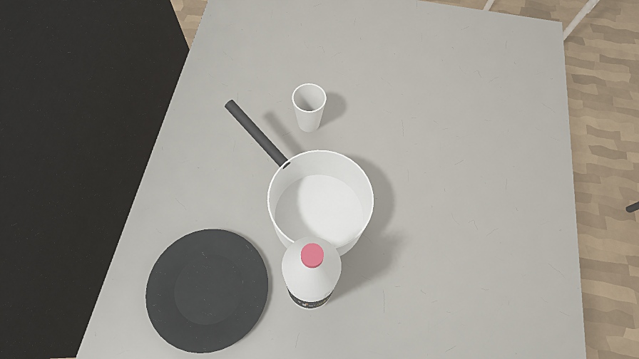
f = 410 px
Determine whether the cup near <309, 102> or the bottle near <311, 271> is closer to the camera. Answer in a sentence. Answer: Weighing the cup near <309, 102> against the bottle near <311, 271> for camera distance, the nearer is the bottle.
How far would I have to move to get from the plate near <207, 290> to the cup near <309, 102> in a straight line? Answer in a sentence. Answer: The distance from the plate near <207, 290> to the cup near <309, 102> is 0.459 m.
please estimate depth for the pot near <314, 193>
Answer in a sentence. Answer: The pot near <314, 193> lies at roughly 0.888 m from the camera.
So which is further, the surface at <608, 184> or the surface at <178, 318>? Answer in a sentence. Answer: Measured from the camera, the farther of the surface at <608, 184> and the surface at <178, 318> is the surface at <608, 184>.
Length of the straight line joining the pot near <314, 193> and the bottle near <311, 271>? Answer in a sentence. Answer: The pot near <314, 193> and the bottle near <311, 271> are 0.353 m apart.
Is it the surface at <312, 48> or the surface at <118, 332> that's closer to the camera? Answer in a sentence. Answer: Looking at the surface at <312, 48> and the surface at <118, 332>, the camera sits closer to the surface at <118, 332>.
